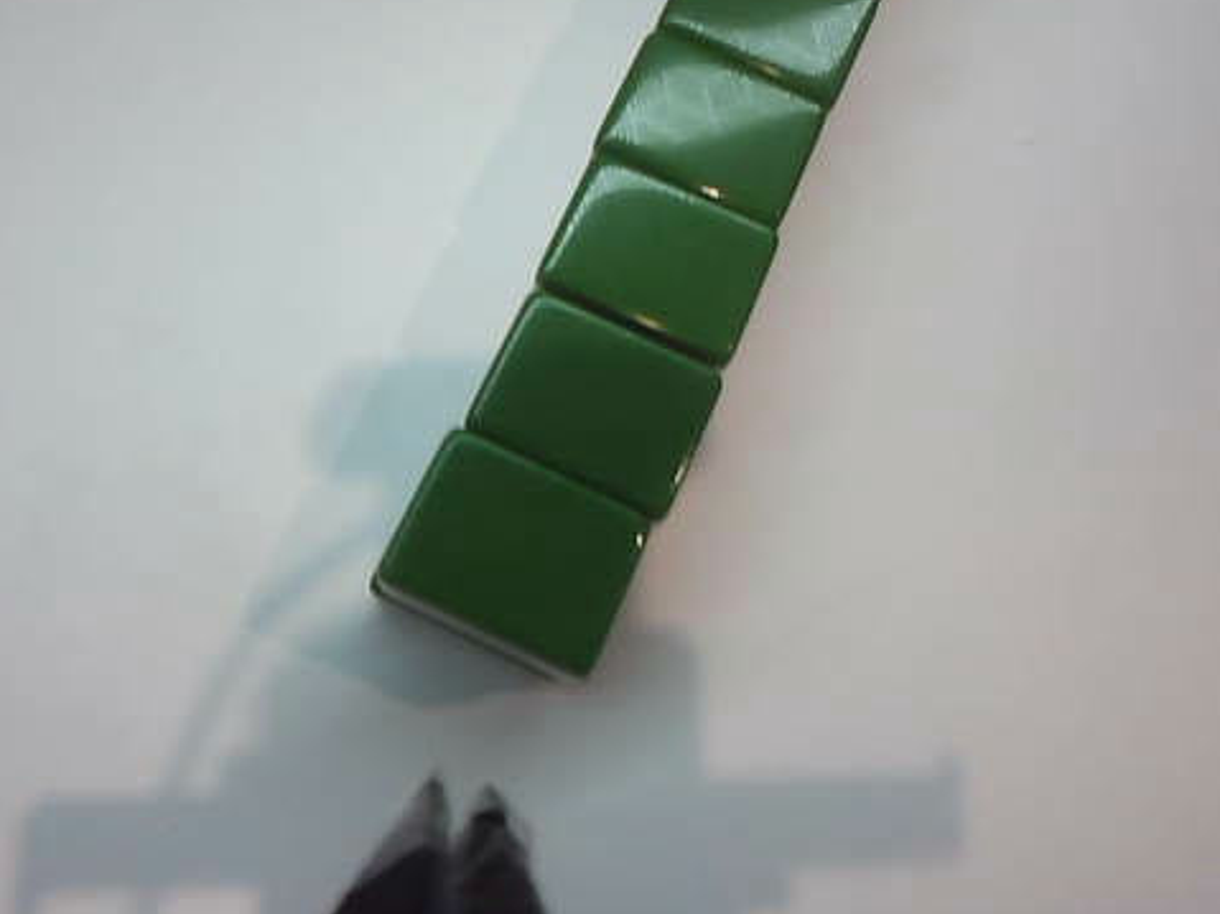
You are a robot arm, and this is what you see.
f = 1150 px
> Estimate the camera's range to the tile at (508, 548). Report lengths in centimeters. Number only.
21.8
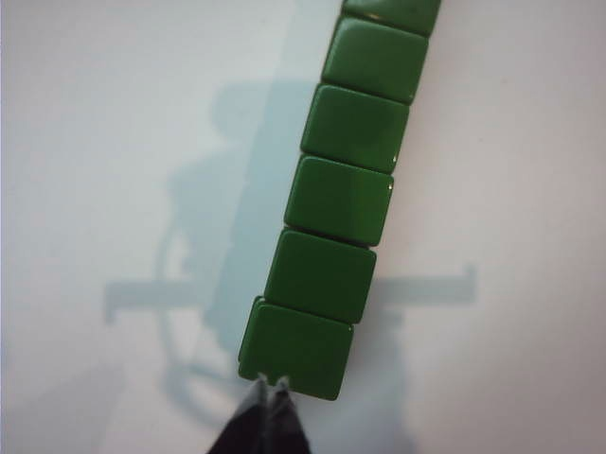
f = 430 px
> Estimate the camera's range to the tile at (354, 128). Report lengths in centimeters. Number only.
19.3
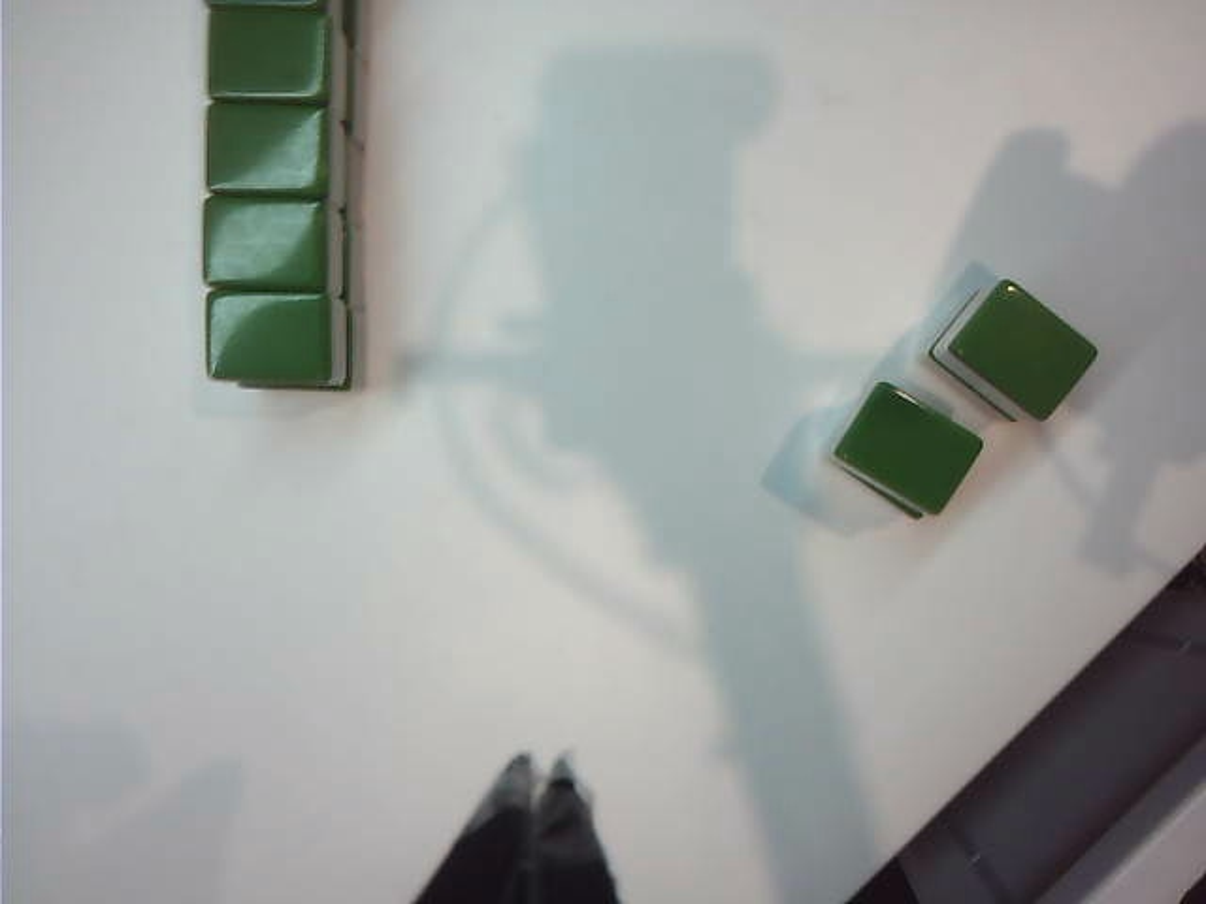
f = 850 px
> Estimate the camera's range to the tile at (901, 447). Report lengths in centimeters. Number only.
30.7
